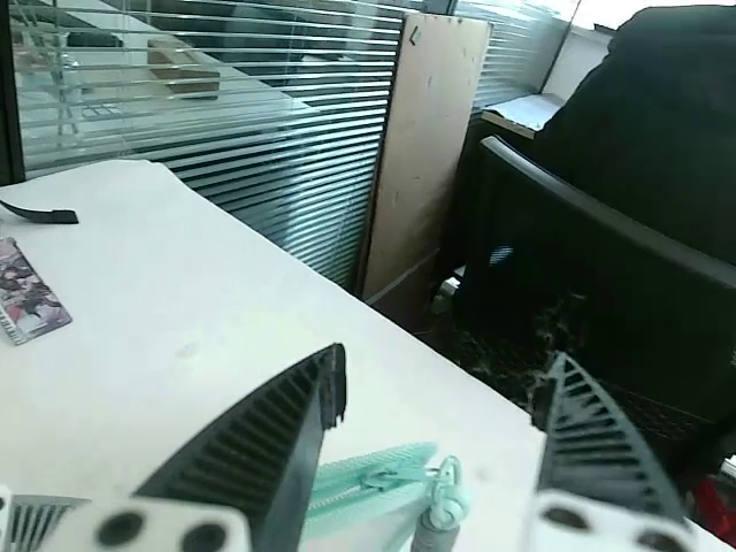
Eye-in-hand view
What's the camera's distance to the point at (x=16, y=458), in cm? 37.8cm
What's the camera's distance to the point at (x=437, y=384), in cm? 53.6cm
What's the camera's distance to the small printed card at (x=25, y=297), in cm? 48.1cm
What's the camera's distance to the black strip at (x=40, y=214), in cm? 58.8cm
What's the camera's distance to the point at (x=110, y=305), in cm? 51.7cm
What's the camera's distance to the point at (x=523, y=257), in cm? 68.8cm
